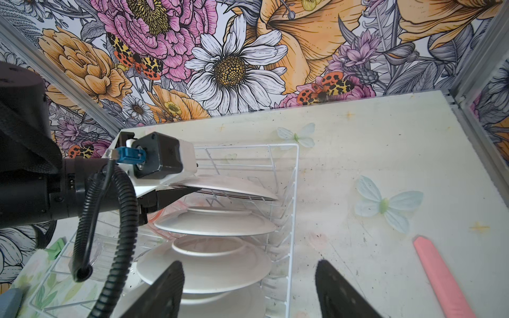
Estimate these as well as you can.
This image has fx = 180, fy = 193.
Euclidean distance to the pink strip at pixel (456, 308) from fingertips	13.0 inches.
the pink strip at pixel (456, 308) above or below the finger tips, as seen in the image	Below.
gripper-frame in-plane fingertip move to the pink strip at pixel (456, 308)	Right by 10.8 inches, down by 6.7 inches.
